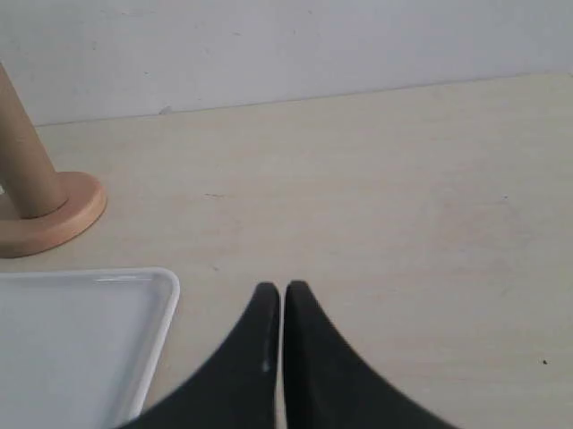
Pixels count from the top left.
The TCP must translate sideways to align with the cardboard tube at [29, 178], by 247 millimetres to the left.
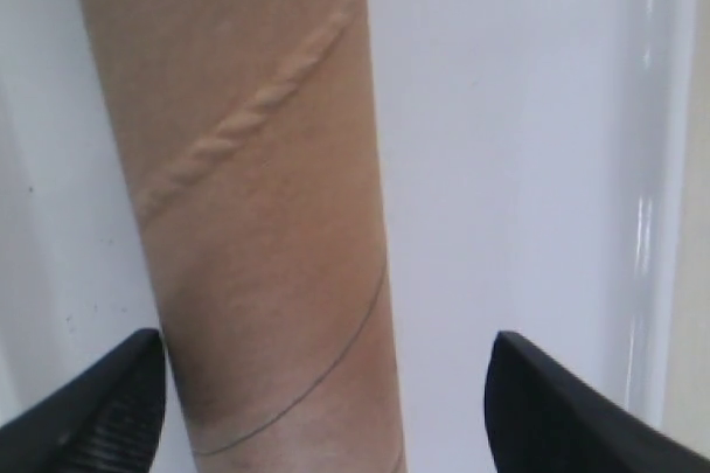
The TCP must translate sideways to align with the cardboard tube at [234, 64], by 15 millimetres to the left.
